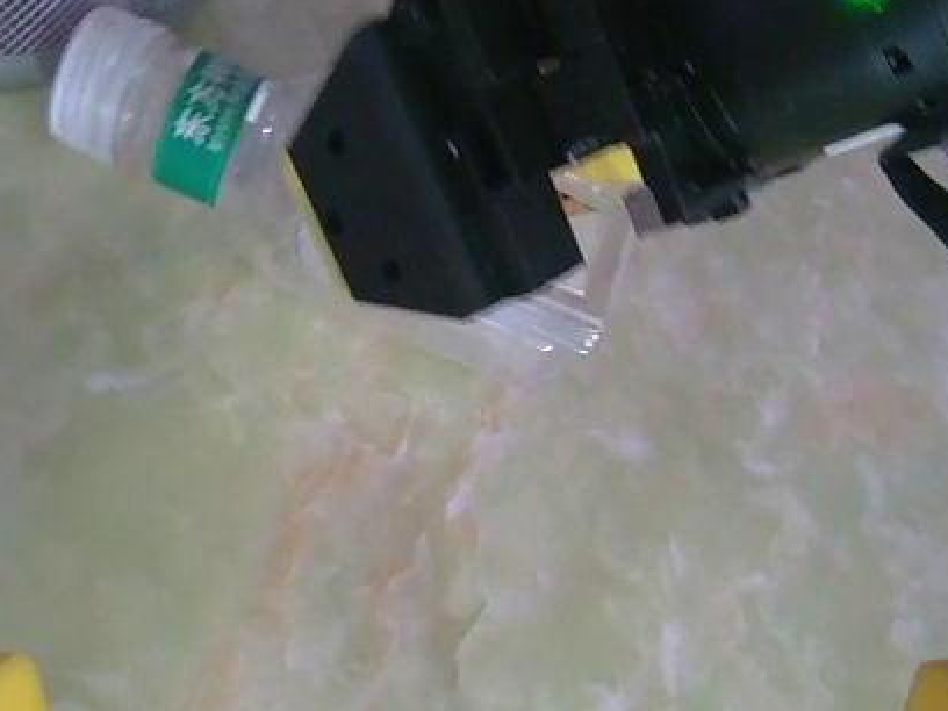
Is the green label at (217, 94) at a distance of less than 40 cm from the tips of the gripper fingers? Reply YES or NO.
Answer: YES.
